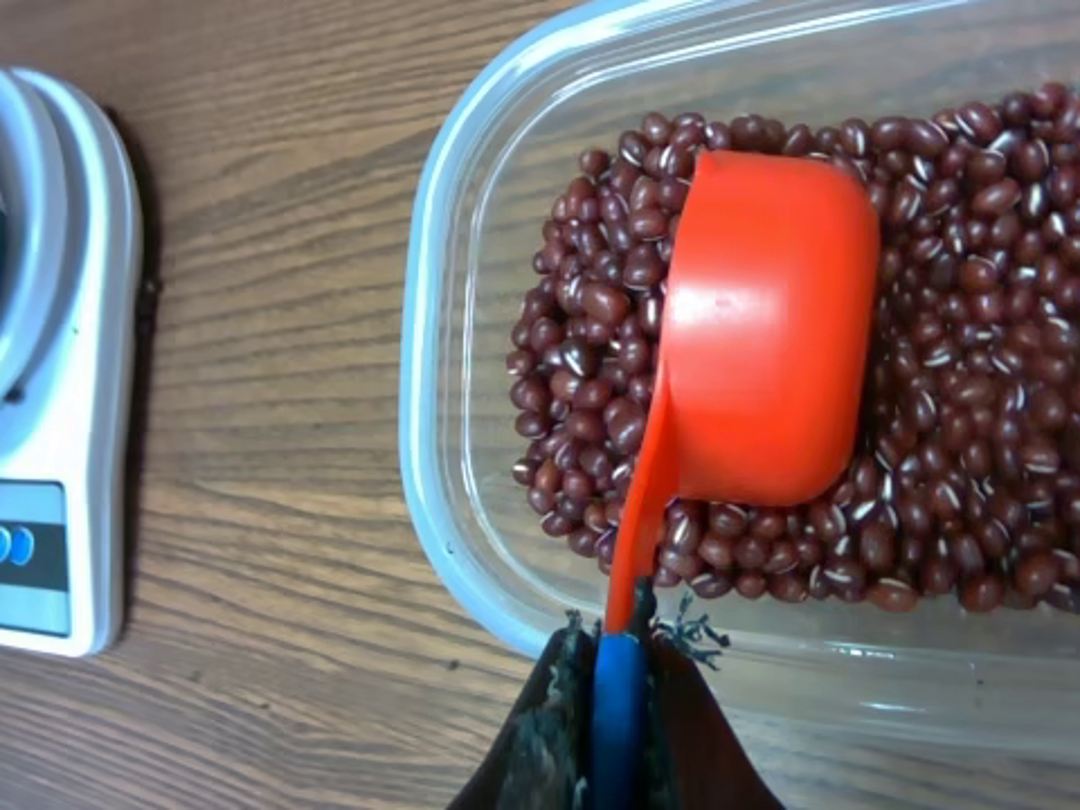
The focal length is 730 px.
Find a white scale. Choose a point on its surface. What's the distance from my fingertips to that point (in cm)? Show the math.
Where the fingertips would meet: at (636, 670), depth ≈ 9.5 cm
White scale: at (25, 437), depth ≈ 26.0 cm
Forward = object depth - fingertip depth = 26.0 - 9.5 = 16.5 cm
Right of the fingertips ≈ -21.9 cm
Down from the fingertips ≈ -2.2 cm
Straight-line distance = sqrt(forward^2 + right^2 + down^2) = sqrt(16.5^2 + (-21.9)^2 + (-2.2)^2) = 27.5 cm
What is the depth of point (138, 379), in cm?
27.4
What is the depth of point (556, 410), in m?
0.147
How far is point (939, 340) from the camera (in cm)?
13.1
